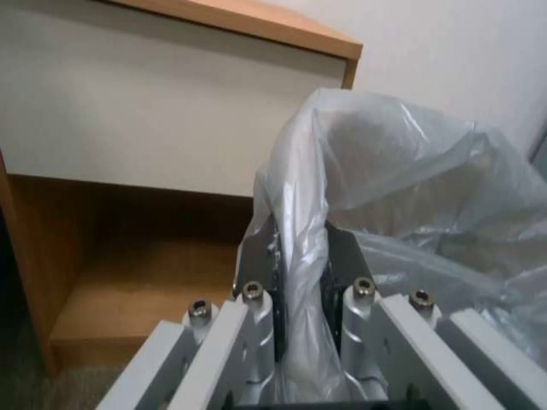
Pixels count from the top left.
the point at x=98, y=286 depth from viewpoint: 48.7 cm
farther of the point at x=60, y=349 and the point at x=14, y=212: the point at x=60, y=349
depth of the point at x=183, y=27: 28.4 cm
range to the point at x=332, y=292: 10.3 cm
lens-to-point at x=129, y=154 distance: 32.4 cm
the point at x=73, y=87 depth from viewpoint: 28.6 cm
Distance (the point at x=183, y=27, the point at x=332, y=292): 27.0 cm
